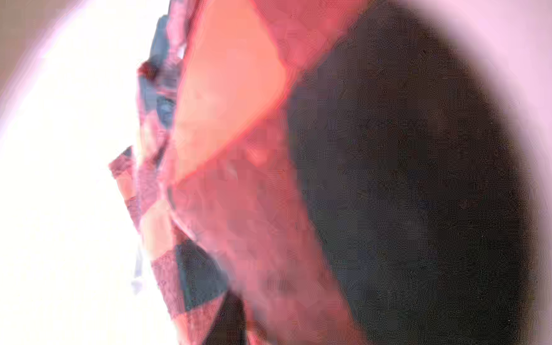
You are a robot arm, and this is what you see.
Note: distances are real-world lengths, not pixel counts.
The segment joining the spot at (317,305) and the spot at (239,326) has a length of 31 mm.
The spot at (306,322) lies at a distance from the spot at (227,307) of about 31 mm.
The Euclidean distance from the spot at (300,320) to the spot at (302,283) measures 14 mm.
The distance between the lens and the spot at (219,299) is 76 mm.
